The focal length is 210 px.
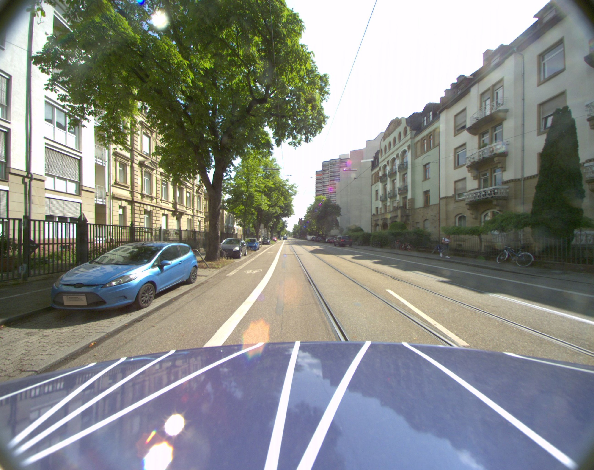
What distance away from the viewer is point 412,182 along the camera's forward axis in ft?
95.2

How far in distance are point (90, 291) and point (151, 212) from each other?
21.0 metres

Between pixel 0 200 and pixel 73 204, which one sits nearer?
pixel 0 200

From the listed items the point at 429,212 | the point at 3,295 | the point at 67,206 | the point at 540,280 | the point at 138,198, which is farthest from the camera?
the point at 429,212

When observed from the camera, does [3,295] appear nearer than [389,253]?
Yes

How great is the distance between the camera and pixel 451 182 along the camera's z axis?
74.9ft

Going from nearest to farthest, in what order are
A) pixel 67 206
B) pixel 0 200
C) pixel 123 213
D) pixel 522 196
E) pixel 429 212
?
pixel 0 200
pixel 67 206
pixel 522 196
pixel 123 213
pixel 429 212

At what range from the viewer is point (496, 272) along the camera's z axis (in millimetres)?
9900

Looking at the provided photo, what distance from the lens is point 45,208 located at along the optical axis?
1216cm

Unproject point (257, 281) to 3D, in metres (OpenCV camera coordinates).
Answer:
(-1.56, 1.67, 7.98)

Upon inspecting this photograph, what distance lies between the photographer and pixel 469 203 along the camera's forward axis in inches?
747

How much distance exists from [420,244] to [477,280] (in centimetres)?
1751

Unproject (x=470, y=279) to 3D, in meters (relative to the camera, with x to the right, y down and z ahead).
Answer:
(6.72, 1.64, 8.14)

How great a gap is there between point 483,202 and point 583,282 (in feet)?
39.9

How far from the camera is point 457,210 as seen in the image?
72.2ft

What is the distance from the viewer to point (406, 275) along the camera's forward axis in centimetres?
881

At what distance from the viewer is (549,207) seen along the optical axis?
9.77 metres

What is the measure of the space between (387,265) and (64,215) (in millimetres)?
20099

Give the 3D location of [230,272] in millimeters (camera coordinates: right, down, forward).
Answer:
(-3354, 1745, 10320)

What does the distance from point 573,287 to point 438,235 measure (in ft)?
63.7

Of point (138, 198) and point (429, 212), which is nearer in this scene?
point (138, 198)

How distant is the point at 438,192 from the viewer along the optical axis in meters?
24.6

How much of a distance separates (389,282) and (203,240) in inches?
721
